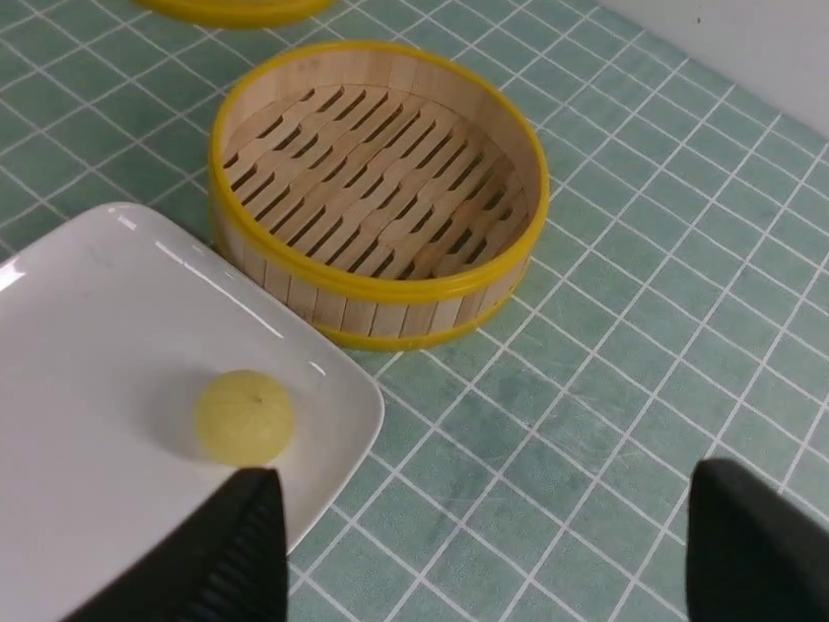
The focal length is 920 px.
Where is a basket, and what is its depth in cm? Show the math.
Pixel: (375, 161)
Edge pixels: (239, 83), (513, 288)
Size in the image = sqrt((513 - 239)^2 + (288 - 83)^2) = 342 px
Physical size: about 22.7 cm
Distance = focal length * physical size / size in the image = 920 * 22.7 / 342 = 61.1 cm
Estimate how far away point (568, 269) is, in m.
0.67
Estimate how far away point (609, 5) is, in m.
0.88
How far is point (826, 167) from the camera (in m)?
0.80
